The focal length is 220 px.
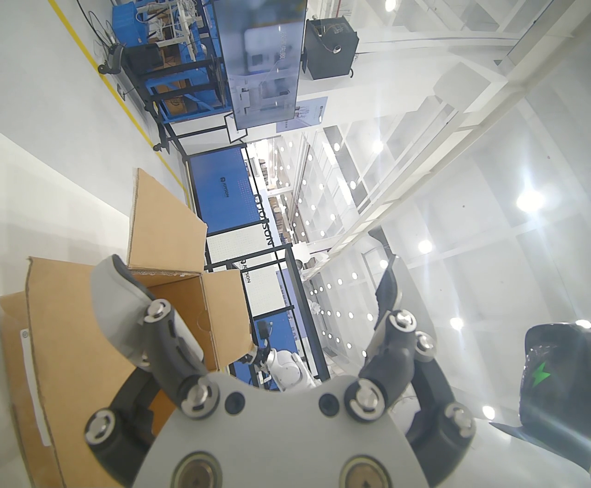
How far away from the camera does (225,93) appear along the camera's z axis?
2.43m

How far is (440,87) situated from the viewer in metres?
3.58

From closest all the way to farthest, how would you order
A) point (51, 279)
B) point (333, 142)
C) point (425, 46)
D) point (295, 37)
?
1. point (51, 279)
2. point (295, 37)
3. point (425, 46)
4. point (333, 142)

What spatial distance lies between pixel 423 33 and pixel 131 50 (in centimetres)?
409.6

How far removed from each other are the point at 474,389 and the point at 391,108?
18.617 feet

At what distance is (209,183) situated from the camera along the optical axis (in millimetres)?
3457

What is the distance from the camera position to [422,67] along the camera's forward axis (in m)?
3.25

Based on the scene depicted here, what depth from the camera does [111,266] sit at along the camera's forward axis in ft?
0.28

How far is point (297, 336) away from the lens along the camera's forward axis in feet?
10.13

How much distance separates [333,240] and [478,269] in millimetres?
3374

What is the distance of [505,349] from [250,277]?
4913 millimetres

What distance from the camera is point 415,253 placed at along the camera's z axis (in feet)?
16.75

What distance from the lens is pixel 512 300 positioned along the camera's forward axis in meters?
3.75

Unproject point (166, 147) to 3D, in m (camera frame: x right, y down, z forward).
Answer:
(-1.425, -1.238, 2.663)

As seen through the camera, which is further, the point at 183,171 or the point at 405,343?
the point at 183,171

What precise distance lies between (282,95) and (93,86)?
6.150ft

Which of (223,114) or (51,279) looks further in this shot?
(223,114)

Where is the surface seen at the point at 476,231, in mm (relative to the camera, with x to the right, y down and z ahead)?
(3750, -323, 4107)

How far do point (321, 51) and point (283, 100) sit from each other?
37.34 inches

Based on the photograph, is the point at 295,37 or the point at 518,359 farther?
the point at 518,359

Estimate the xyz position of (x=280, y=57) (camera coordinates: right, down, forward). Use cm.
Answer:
(-1.9, -194.5, 217.7)

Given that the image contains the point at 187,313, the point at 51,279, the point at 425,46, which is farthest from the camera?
the point at 425,46

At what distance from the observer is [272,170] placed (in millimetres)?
5757
